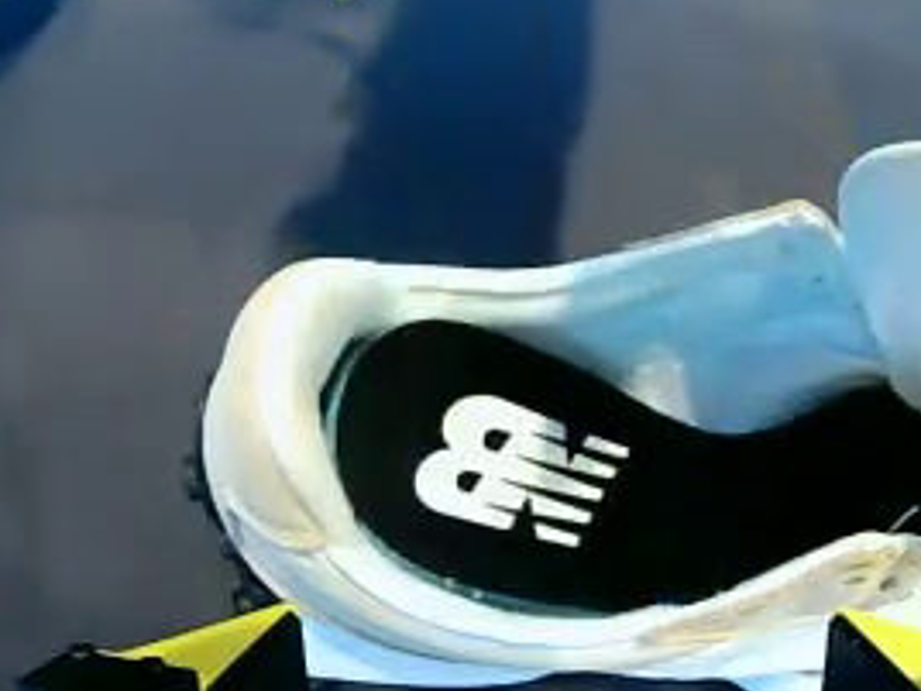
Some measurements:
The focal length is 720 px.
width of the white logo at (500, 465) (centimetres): 2.7
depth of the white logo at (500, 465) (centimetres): 15.3
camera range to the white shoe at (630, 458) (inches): 6.8
